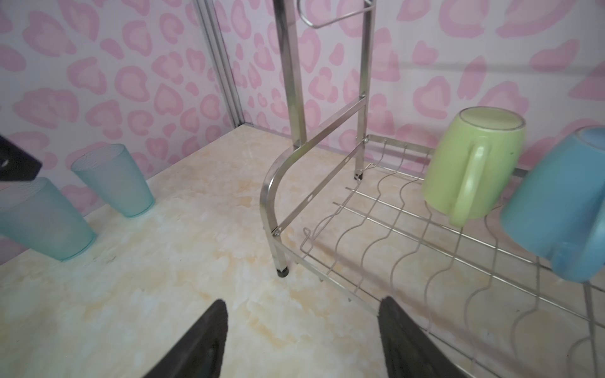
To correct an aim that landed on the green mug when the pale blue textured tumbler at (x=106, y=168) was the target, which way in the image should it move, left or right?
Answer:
left
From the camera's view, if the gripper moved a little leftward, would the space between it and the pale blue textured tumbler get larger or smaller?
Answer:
smaller
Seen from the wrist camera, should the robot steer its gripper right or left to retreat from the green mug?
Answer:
left
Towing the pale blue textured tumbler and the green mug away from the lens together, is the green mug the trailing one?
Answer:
yes
